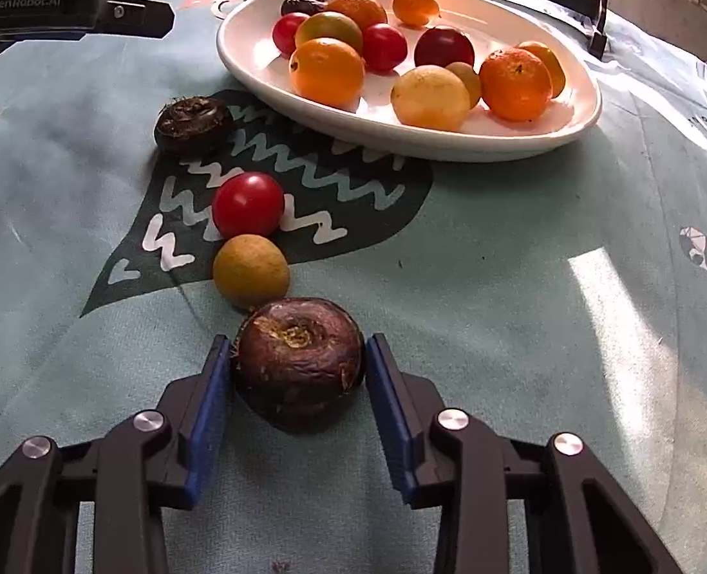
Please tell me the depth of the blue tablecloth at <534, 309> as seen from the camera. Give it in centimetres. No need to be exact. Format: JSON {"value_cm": 15}
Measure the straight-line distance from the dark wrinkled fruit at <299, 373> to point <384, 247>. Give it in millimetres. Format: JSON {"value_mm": 73}
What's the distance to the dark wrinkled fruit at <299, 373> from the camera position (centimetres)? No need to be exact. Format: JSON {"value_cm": 11}
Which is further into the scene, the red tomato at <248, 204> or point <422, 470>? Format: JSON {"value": "red tomato at <248, 204>"}
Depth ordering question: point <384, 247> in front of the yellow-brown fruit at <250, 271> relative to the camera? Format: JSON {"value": false}
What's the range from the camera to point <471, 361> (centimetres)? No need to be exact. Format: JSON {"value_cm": 13}
